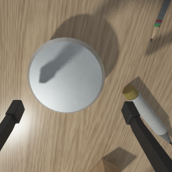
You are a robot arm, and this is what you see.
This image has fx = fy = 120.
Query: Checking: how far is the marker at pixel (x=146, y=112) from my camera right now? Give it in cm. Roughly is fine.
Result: 16
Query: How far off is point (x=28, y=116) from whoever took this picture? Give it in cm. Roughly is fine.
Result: 17
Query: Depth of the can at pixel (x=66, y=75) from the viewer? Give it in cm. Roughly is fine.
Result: 12
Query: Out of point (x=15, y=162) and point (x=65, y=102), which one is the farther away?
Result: point (x=15, y=162)
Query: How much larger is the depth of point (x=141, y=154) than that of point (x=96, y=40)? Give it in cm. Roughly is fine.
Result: 6
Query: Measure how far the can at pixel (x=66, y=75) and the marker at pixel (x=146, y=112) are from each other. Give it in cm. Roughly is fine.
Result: 12
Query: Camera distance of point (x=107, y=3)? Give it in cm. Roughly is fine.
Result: 14
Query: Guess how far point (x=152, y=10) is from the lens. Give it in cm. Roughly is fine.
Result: 14
